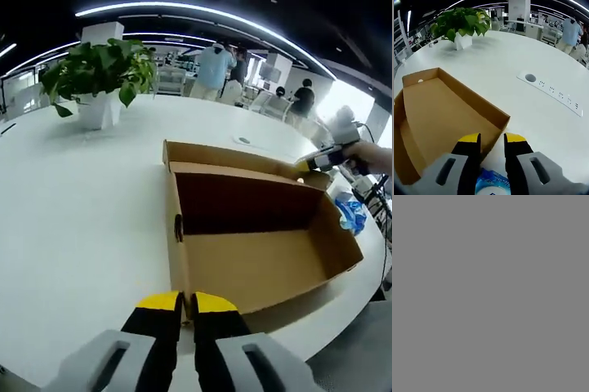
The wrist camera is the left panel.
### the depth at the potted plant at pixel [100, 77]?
30.0 centimeters

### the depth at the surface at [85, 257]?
18.1 centimeters

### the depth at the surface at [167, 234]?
20.2 centimeters

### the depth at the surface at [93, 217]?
22.8 centimeters

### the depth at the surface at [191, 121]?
59.2 centimeters

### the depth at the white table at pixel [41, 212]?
20.6 centimeters

